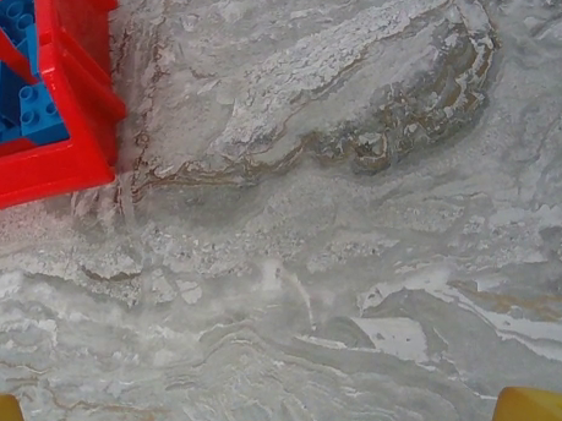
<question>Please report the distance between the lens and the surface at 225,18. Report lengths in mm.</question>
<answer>It's 311 mm away.</answer>
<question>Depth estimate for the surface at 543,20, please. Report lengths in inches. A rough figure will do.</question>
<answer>The depth is 10 in.</answer>
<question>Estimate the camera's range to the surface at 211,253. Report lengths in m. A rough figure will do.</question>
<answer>Depth: 0.26 m.</answer>
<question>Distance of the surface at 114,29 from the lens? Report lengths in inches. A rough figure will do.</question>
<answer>Roughly 13 in.</answer>
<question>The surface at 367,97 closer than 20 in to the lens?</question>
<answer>yes</answer>
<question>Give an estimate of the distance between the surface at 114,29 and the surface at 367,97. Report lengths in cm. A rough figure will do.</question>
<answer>~18 cm</answer>
